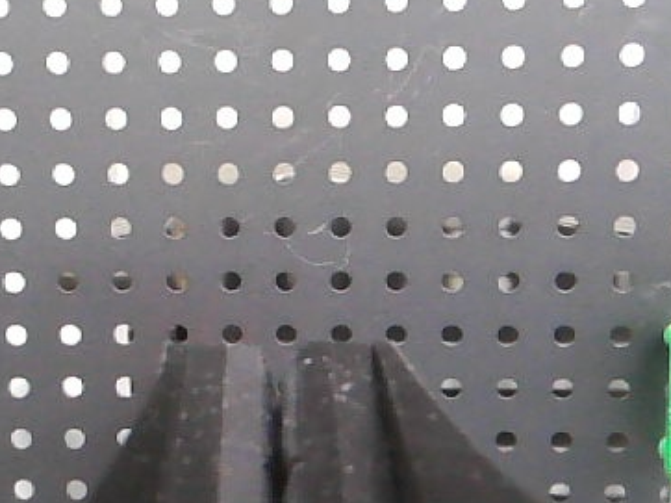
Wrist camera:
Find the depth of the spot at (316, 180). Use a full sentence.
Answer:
The z-distance from the camera to the spot at (316, 180) is 0.261 m.
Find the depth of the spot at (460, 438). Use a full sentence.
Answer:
The z-distance from the camera to the spot at (460, 438) is 0.092 m.
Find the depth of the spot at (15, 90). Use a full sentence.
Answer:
The z-distance from the camera to the spot at (15, 90) is 0.255 m.
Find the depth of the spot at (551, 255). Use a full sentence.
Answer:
The z-distance from the camera to the spot at (551, 255) is 0.266 m.
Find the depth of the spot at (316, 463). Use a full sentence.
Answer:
The z-distance from the camera to the spot at (316, 463) is 0.091 m.
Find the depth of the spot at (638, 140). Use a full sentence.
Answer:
The z-distance from the camera to the spot at (638, 140) is 0.259 m.
